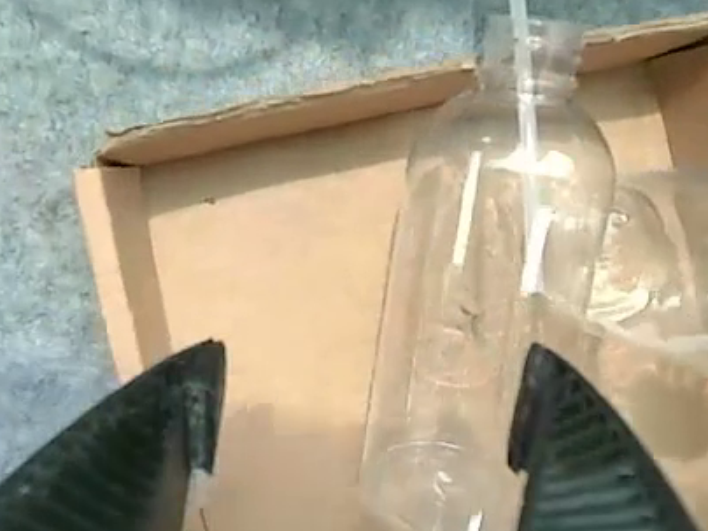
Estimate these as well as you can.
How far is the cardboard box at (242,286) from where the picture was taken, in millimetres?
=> 199
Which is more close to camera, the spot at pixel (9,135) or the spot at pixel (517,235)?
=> spot at pixel (517,235)
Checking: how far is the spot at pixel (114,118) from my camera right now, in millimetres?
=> 189
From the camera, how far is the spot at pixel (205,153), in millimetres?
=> 192
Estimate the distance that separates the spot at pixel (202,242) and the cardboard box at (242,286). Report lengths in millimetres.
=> 15
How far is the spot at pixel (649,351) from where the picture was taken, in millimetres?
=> 218
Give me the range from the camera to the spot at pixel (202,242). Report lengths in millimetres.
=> 195
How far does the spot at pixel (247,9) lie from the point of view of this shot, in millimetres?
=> 192
